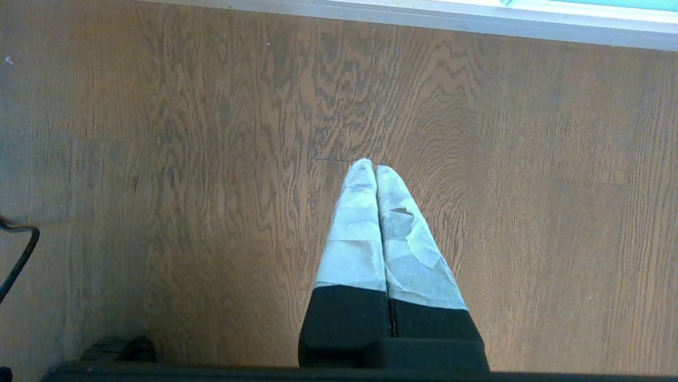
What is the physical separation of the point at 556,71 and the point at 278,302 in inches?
22.83

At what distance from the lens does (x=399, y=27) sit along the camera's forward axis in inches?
20.58

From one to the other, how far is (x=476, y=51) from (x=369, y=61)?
0.168 meters

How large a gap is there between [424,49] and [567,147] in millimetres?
280

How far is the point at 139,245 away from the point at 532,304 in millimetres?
658

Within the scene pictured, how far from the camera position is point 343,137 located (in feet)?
1.760

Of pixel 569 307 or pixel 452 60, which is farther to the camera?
pixel 569 307

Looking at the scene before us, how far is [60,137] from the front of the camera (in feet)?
1.740

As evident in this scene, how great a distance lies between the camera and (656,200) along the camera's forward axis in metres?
0.559

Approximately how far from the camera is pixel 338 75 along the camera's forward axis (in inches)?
20.83

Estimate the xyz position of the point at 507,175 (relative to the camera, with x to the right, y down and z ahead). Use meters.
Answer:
(0.269, -0.029, 0.545)

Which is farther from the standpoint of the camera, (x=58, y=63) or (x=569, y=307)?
(x=569, y=307)

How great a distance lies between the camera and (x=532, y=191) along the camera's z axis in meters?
0.549

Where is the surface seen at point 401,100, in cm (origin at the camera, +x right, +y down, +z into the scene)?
(9.5, -14.5, 53.2)

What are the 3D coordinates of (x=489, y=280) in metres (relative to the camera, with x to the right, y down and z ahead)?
(0.248, 0.144, 0.562)

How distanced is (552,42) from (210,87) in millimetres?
541

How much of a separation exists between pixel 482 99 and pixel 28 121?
0.714 m

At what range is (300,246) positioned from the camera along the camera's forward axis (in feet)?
1.805

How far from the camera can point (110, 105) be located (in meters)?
0.528

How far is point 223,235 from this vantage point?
0.547m
